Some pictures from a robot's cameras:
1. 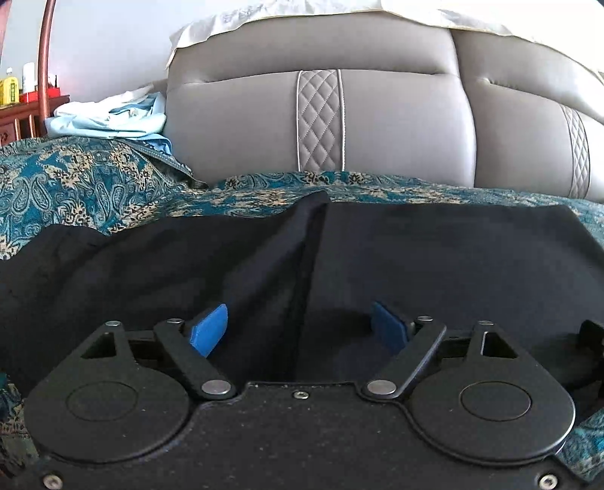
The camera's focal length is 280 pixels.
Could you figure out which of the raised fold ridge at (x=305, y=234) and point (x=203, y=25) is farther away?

point (x=203, y=25)

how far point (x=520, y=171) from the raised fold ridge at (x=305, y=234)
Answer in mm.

542 mm

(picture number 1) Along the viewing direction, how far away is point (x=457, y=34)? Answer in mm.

461 mm

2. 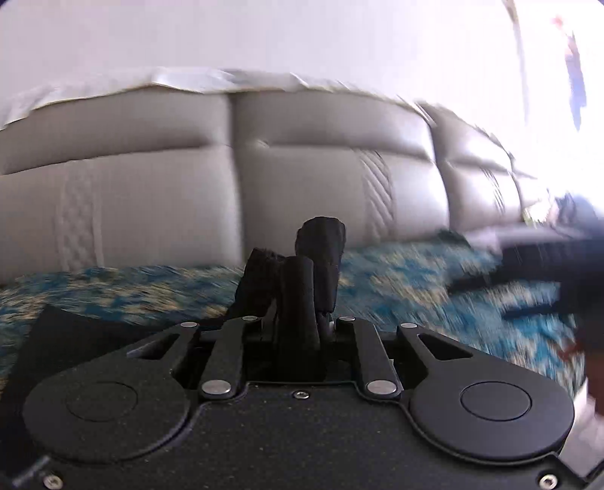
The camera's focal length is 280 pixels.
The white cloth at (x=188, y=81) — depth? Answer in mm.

520 mm

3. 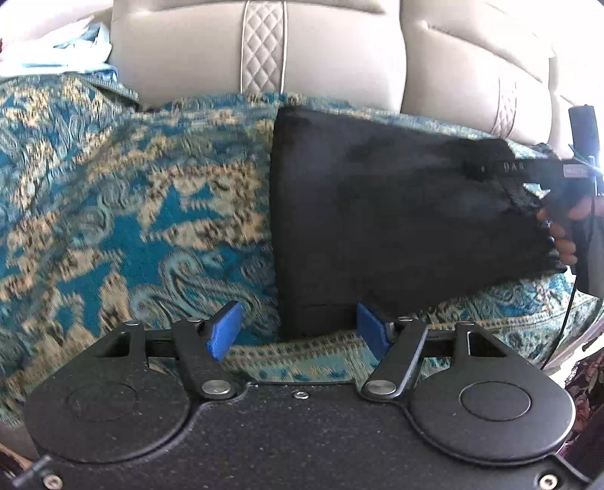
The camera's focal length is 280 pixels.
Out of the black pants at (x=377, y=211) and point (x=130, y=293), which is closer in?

point (x=130, y=293)

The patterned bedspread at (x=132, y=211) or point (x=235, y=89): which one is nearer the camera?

the patterned bedspread at (x=132, y=211)

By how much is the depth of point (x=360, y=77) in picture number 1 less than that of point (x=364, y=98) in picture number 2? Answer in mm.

218 mm

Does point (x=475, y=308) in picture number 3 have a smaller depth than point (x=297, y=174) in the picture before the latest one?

yes

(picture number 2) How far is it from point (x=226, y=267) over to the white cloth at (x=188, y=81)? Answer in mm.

416 mm

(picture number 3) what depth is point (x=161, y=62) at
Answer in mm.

440 mm

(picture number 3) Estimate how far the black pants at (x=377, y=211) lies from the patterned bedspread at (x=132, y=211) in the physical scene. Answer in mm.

215 mm

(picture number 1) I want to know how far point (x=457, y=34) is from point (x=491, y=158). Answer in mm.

323 mm

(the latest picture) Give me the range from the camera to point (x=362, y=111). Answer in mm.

479 mm

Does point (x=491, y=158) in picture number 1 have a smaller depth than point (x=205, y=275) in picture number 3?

no

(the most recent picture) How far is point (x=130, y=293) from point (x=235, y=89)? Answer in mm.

466 mm

